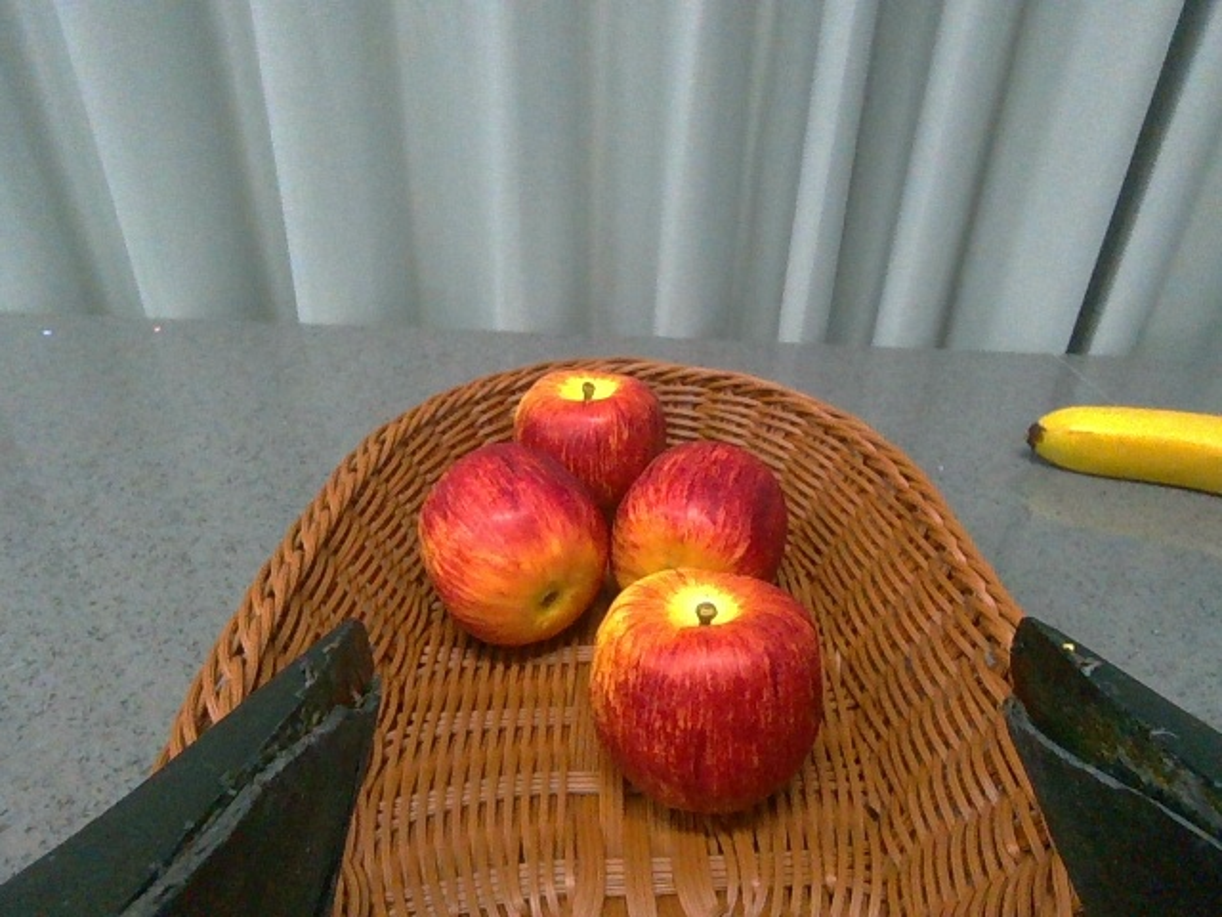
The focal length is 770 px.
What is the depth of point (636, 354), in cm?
60.0
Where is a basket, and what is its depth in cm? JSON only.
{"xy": [493, 807], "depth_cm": 23.4}
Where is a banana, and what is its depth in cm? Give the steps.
Position in the image: (1135, 444)
Endpoints: (1122, 476), (1132, 408)
Span in the image = √((1132 - 1122)² + (476 - 408)²) = 69 px
True span ≈ 3.9 cm
Distance = focal length × true span / span in the image = 770 × 3.9 / 69 = 43.5 cm
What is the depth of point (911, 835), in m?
0.219
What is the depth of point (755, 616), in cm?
21.4
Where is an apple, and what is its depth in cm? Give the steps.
Position in the image: (510, 530)
Endpoints: (453, 465), (570, 621)
Span in the image = √((570 - 453)² + (621 - 465)²) = 195 px
True span ≈ 7.2 cm
Distance = focal length × true span / span in the image = 770 × 7.2 / 195 = 28.4 cm
